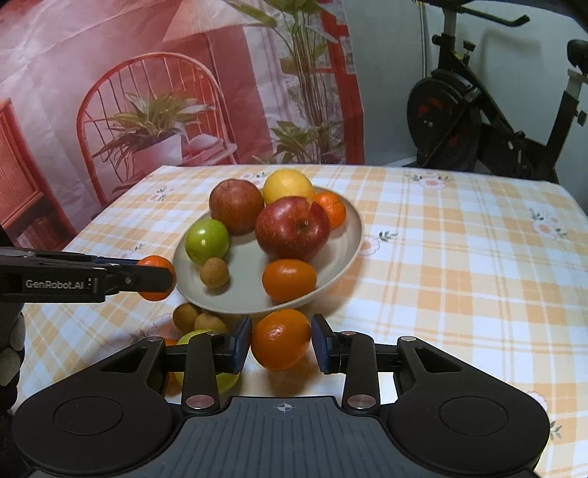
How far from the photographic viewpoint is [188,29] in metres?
0.49

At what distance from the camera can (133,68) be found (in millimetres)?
484

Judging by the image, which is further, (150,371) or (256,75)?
(256,75)

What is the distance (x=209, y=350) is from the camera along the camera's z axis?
84 millimetres

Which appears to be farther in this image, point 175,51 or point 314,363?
point 175,51

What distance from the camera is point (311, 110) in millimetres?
798

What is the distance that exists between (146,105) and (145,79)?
0.07m

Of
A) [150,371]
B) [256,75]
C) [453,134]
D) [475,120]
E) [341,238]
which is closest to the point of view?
[150,371]

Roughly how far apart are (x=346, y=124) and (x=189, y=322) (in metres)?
0.90

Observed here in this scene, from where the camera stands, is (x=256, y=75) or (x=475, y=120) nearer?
(x=256, y=75)

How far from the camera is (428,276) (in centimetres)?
21.5

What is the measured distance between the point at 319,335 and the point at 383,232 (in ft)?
0.63

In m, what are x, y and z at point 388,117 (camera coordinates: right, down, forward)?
(0.564, -0.739, 1.238)

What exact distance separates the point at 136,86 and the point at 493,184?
776mm

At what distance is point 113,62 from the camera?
1.458ft

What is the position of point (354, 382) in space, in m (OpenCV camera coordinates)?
(0.019, 0.033, 0.066)

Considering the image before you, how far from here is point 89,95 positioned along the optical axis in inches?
18.05

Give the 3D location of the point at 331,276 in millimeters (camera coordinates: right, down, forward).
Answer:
(42, 17, 232)

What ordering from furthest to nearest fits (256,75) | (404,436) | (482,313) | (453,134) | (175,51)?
(453,134) → (256,75) → (175,51) → (482,313) → (404,436)

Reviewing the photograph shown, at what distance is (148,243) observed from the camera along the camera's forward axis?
0.36 m

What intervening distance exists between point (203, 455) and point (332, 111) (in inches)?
38.17

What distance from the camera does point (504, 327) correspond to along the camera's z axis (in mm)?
156

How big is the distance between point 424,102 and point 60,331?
4.820 ft
